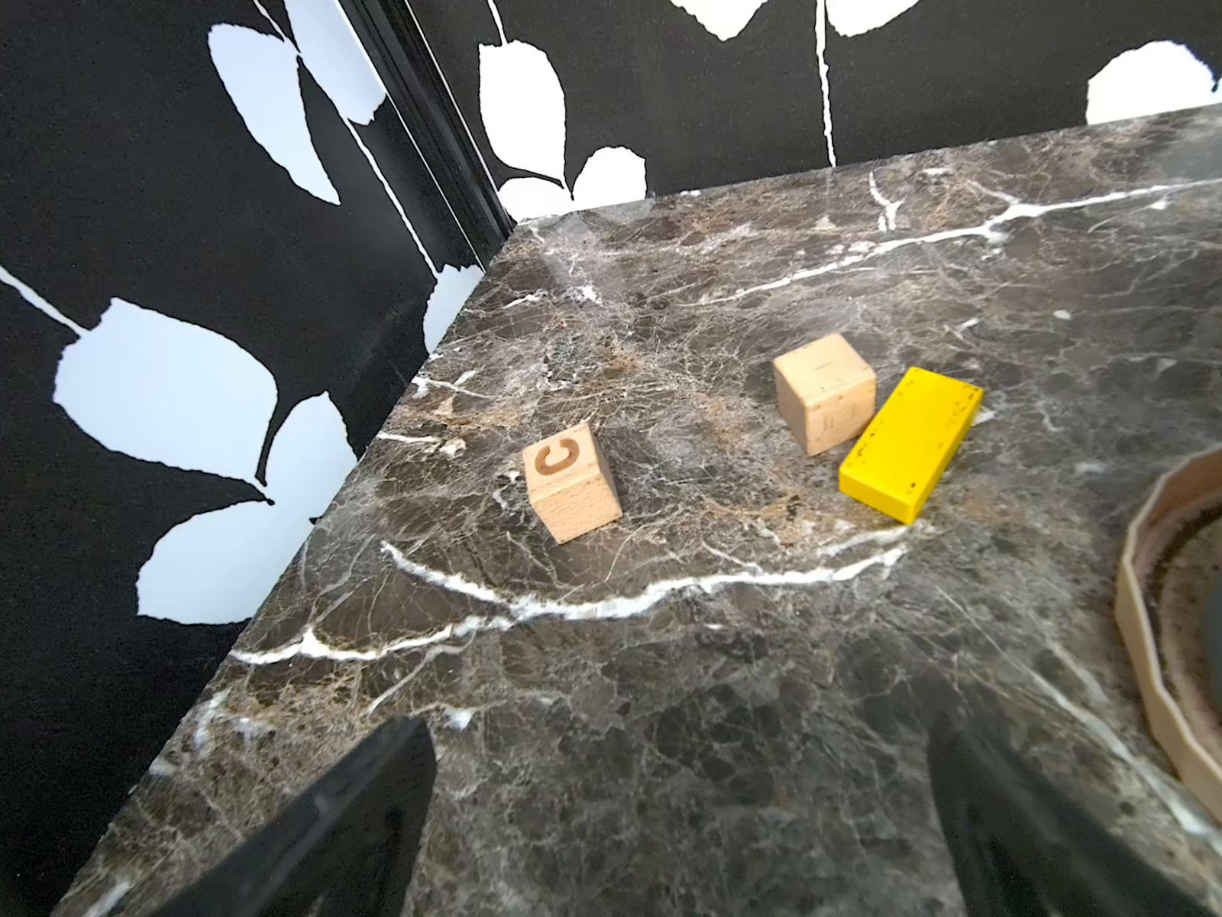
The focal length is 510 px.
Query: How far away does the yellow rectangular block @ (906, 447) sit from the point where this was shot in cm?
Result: 18.6
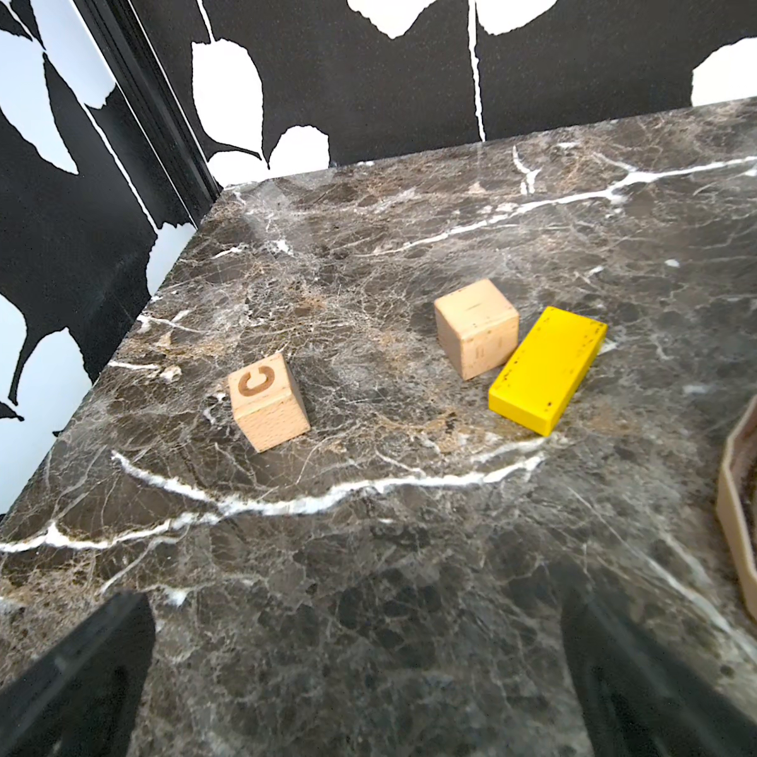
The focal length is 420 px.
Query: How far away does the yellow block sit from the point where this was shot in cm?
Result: 18.5
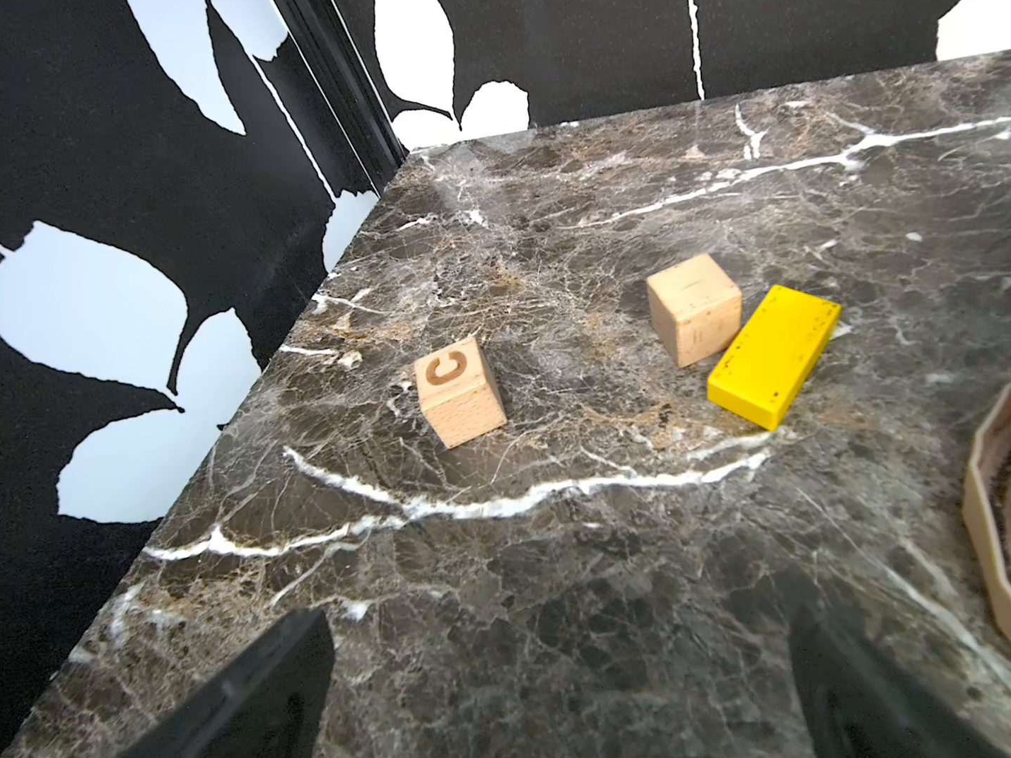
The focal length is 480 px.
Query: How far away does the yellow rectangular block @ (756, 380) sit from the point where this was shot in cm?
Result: 18.2
